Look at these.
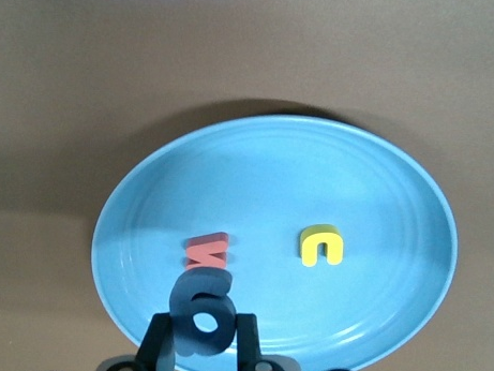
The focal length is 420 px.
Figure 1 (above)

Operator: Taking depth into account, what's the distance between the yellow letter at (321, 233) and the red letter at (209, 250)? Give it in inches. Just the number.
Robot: 2.5
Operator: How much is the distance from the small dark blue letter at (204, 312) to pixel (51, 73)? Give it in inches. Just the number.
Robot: 5.3
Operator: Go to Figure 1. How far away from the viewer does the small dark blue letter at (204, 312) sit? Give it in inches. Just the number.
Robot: 5.8
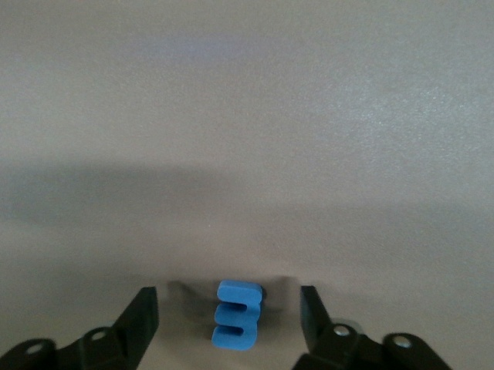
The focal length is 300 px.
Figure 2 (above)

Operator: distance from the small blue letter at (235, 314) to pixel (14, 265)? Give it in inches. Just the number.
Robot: 5.2
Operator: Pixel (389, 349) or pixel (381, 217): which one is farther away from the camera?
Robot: pixel (381, 217)
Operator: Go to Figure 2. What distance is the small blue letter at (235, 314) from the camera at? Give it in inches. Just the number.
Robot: 6.3
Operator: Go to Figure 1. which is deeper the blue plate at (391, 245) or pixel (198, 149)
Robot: blue plate at (391, 245)
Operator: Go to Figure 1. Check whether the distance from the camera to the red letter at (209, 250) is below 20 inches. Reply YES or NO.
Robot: YES
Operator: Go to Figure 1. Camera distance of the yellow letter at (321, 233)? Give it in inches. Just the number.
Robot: 9.1
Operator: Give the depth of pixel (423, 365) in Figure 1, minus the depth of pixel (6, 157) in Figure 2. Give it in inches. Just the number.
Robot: 5.7
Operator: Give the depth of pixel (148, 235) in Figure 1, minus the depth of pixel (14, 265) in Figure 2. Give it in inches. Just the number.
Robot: 2.4
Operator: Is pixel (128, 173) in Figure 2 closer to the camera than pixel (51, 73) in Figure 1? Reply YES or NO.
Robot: YES
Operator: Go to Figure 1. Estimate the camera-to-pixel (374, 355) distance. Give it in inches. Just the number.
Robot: 10.5
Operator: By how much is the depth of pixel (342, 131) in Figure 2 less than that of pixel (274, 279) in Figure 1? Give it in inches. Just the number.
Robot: 3.9
